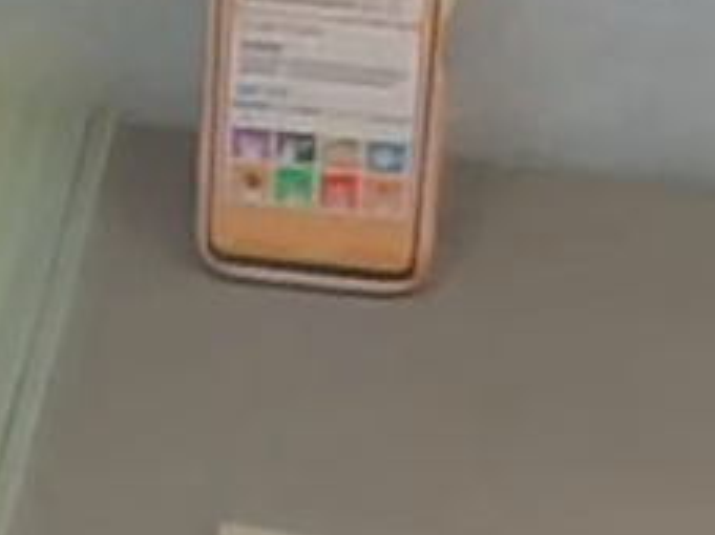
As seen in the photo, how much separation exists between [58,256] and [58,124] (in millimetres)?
55

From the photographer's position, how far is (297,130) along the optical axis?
0.690 m

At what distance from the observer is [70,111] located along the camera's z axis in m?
0.751

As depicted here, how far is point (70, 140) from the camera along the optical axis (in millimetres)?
745

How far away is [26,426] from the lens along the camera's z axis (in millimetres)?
679

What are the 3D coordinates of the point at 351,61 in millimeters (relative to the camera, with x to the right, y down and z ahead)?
(-2, -68, 678)

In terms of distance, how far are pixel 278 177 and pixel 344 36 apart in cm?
5.5

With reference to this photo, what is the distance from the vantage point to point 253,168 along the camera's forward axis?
27.44 inches

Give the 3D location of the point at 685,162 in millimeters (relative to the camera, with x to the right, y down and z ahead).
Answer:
(118, -38, 742)

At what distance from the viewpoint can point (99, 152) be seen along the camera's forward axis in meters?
0.745

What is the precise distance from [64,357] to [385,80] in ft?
0.460

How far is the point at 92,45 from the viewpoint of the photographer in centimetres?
74.1

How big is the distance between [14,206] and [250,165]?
0.088 m

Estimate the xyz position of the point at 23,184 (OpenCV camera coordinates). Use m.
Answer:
(-0.116, -0.029, 0.729)

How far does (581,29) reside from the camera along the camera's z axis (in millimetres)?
702

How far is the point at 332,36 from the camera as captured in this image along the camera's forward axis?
677 mm
